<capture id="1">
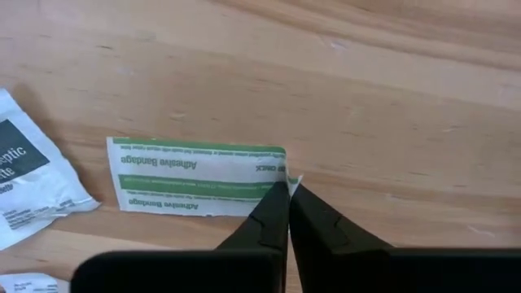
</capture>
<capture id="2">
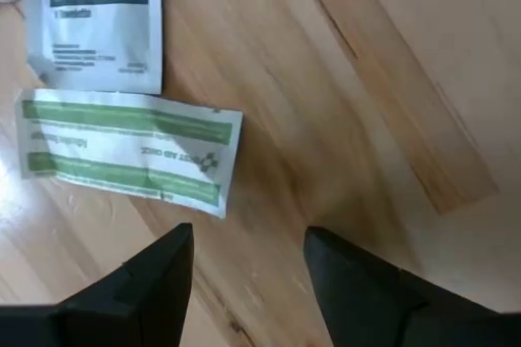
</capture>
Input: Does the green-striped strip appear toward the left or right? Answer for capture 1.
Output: left
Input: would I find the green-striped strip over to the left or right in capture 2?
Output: left
